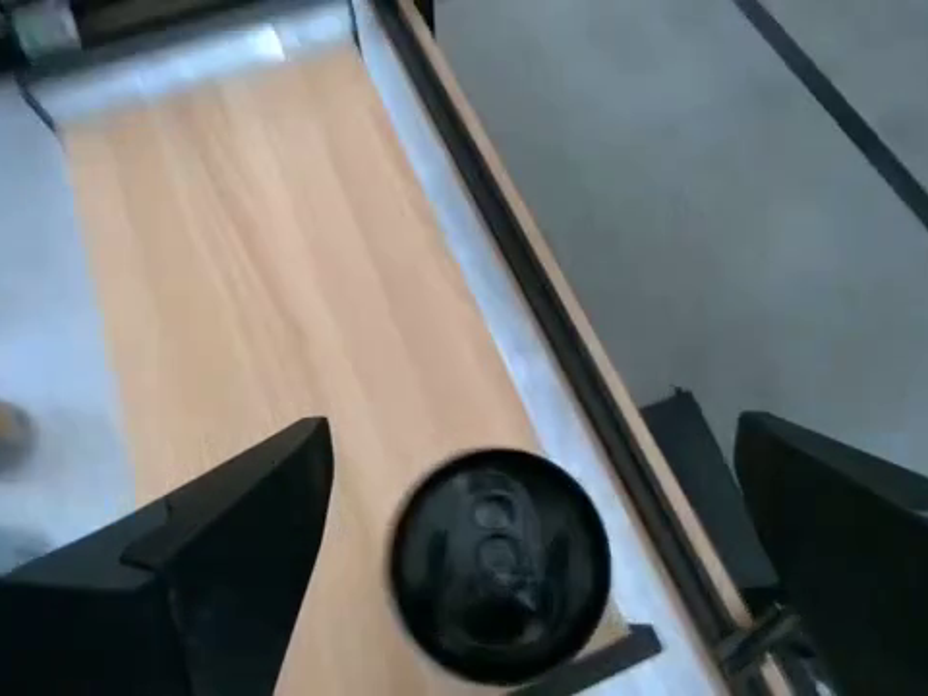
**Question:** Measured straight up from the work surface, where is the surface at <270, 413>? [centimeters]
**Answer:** 13.9 cm.

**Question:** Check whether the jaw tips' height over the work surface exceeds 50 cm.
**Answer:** No.

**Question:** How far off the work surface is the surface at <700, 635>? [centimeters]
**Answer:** 0.0 cm.

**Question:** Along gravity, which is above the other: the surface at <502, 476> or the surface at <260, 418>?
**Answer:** The surface at <502, 476>.

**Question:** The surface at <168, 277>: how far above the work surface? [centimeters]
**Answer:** 14.1 cm.

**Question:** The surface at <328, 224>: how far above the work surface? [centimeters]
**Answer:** 14.1 cm.

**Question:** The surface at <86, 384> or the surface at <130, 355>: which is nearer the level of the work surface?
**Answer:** The surface at <86, 384>.

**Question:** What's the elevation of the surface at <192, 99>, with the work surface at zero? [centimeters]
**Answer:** 14.5 cm.

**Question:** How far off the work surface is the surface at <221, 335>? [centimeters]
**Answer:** 14.0 cm.

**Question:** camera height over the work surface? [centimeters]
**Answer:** 44.9 cm.

